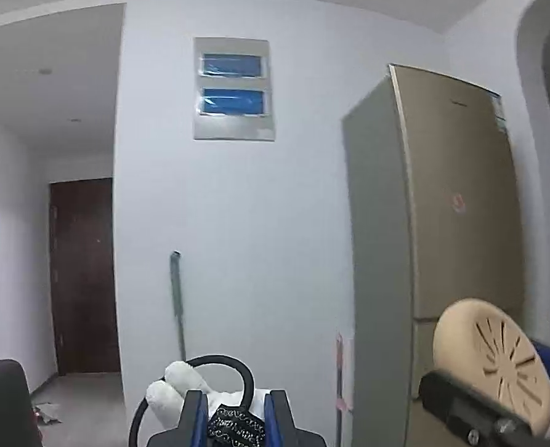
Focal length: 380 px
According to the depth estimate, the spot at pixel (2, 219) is 254 cm from the camera.
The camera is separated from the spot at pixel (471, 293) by 109 cm.
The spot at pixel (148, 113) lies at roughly 144 cm from the camera.
